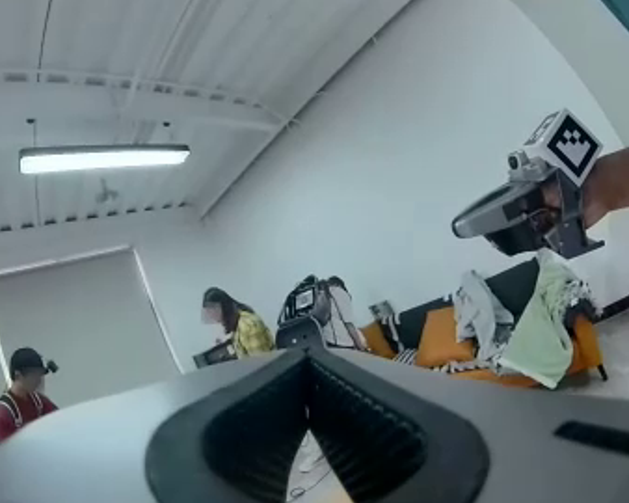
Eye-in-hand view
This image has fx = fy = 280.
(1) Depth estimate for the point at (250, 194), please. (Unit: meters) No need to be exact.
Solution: ~3.32 meters
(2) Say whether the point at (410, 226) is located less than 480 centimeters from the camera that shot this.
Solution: Yep
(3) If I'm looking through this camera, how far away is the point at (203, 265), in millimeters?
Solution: ~3797 millimeters
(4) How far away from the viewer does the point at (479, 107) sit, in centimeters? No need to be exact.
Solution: ~169 centimeters
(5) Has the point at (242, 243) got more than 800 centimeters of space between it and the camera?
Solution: Nope
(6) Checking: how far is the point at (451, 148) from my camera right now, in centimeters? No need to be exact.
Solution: ~190 centimeters
